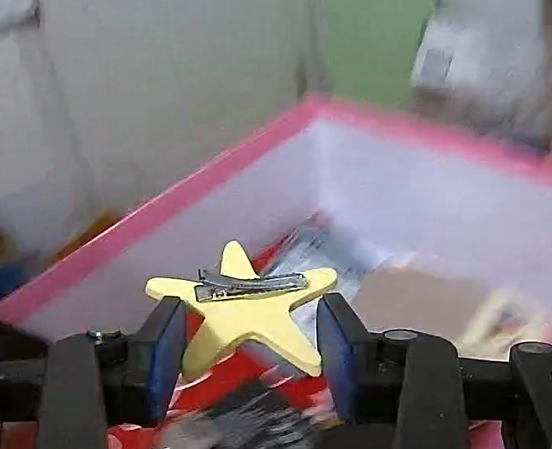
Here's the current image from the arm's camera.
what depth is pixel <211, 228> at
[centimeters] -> About 37.3 cm.
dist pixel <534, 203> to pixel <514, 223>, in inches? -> Close to 0.8 in.
